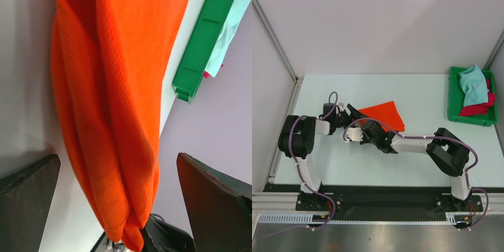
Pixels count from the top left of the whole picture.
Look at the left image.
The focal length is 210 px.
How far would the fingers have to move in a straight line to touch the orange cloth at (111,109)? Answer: 5.3 centimeters
